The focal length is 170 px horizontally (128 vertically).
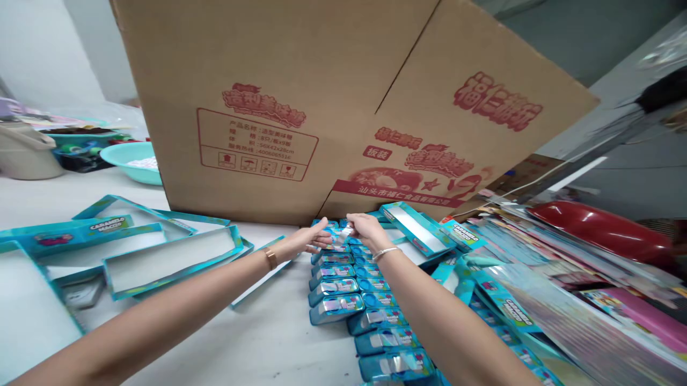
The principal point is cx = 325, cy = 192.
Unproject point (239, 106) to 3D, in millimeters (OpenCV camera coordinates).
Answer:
(-160, -213, 312)

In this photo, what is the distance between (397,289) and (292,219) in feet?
1.281

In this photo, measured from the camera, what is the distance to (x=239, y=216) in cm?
50.1

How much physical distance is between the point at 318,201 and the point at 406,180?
28.9 centimetres

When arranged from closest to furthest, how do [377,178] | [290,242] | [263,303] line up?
1. [290,242]
2. [263,303]
3. [377,178]

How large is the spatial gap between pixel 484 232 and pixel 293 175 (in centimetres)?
86.5

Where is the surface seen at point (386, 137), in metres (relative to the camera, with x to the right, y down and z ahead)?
(0.147, -0.174, 0.396)

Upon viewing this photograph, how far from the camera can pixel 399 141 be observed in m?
0.410

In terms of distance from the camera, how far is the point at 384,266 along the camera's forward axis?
288mm

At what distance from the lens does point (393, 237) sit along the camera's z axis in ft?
1.794

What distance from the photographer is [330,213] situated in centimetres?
56.4

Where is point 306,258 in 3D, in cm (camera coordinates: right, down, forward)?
(-5.3, 25.5, 49.1)

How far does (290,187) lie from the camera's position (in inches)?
18.51

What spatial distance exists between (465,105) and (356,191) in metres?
0.357

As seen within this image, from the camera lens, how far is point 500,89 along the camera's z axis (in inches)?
13.83

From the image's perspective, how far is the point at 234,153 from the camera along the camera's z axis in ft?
1.241

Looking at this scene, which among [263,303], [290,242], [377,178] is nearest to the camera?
[290,242]

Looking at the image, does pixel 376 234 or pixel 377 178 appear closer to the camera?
pixel 376 234

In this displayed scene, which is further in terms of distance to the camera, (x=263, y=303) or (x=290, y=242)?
(x=263, y=303)

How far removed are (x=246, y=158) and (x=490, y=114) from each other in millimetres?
584

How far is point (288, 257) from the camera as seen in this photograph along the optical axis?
0.312 m

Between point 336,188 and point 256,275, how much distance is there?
331 millimetres
